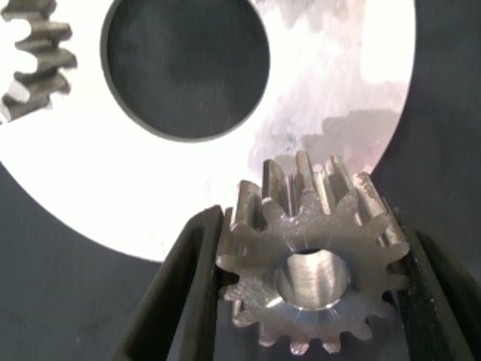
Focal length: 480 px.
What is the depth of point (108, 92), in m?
0.149
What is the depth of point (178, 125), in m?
0.157
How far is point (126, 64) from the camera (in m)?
0.150
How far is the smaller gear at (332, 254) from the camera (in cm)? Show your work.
True size ≈ 3.9 cm
Edges: (219, 250), (401, 257)
Size in the image = √((401 - 219)² + (257 - 250)²) = 182 px
Distance = focal length × true size / size in the image = 480 × 3.9 / 182 = 10.3 cm
